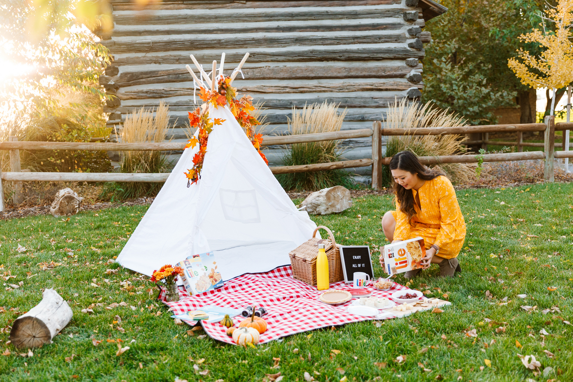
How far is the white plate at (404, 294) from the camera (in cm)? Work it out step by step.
Opposite edges: (392, 298), (422, 294)
Actual size ≈ 21.8 cm
Apparent size = √((422 − 392)² + (298 − 294)²) = 30 px
Focal length ≈ 410 px
Depth = focal length × actual size ÷ apparent size = 410 × 21.8 ÷ 30 = 297.9 cm
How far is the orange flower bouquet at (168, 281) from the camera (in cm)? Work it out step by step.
Opposite edges: (167, 264), (167, 301)
Actual size ≈ 27.1 cm
Apparent size = 301 − 264 = 37 px
Depth = focal length × actual size ÷ apparent size = 410 × 27.1 ÷ 37 = 300.3 cm
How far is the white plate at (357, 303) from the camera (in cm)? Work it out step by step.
Opposite edges: (351, 304), (394, 305)
Actual size ≈ 29.9 cm
Apparent size = √((394 − 351)² + (305 − 304)²) = 43 px
Depth = focal length × actual size ÷ apparent size = 410 × 29.9 ÷ 43 = 285.1 cm
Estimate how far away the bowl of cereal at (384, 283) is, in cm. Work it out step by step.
Opposite edges: (373, 282), (391, 286)
Actual size ≈ 13.9 cm
Apparent size = √((391 − 373)² + (286 − 282)²) = 18 px
Depth = focal length × actual size ÷ apparent size = 410 × 13.9 ÷ 18 = 316.6 cm
